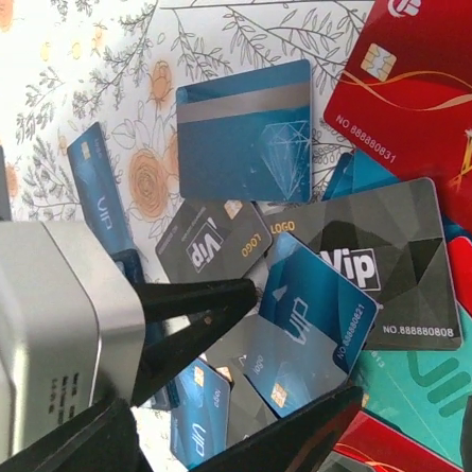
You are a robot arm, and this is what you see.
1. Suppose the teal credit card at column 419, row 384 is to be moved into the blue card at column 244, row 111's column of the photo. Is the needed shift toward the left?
yes
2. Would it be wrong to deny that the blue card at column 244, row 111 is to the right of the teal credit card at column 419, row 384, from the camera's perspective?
no
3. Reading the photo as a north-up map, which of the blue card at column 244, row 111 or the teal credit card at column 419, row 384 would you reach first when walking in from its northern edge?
the blue card
